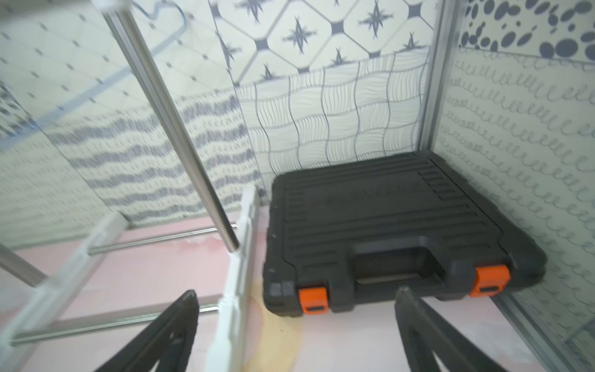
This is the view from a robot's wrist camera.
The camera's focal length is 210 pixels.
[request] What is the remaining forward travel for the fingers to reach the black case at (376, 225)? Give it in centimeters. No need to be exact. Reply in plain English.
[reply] The approach depth from the fingertips to the black case at (376, 225) is about 20 cm.
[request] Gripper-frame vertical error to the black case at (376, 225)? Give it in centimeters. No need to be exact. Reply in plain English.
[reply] For the arm to point straight at the black case at (376, 225), its up/down shift in the gripper frame is 11 cm down.
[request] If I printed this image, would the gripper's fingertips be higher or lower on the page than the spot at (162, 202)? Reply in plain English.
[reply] In the image, the gripper's fingertips appear lower than the spot at (162, 202).
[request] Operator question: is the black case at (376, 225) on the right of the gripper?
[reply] yes
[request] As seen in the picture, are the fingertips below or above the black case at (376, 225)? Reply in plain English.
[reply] The fingertips appear below the black case at (376, 225) in the picture.
